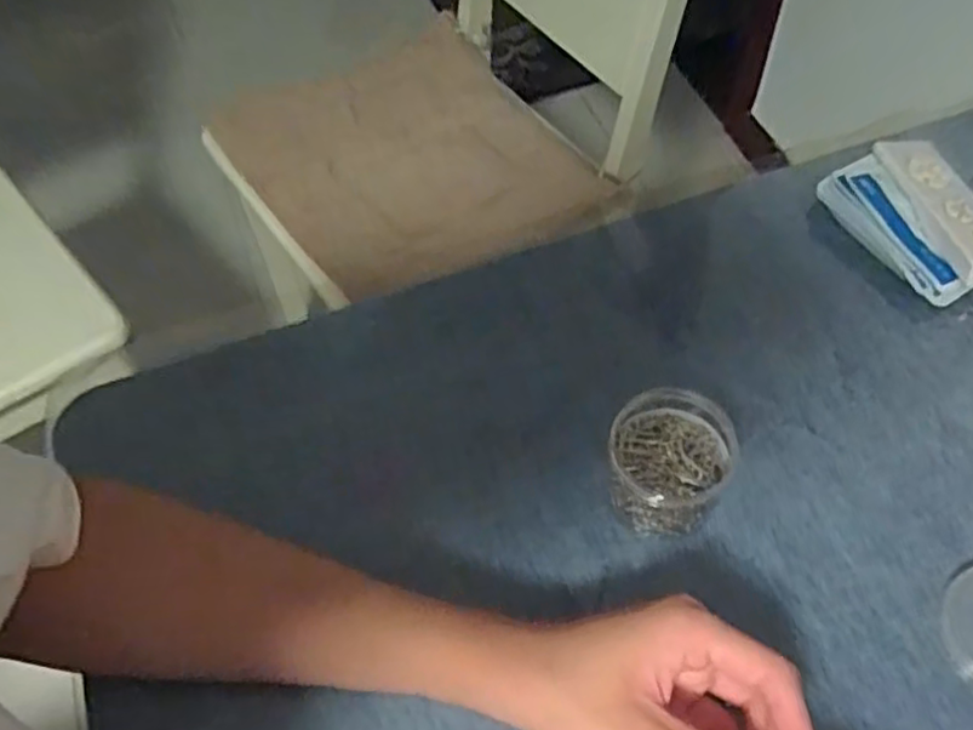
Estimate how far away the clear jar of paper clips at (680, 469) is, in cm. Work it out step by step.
Edges: (672, 387), (672, 535)
Real span ~ 8.2 cm
Span in pixels = 535 - 387 = 148 px
Focal length ~ 780 px
Depth = focal length * real span / span in pixels = 780 * 8.2 / 148 = 43.2 cm
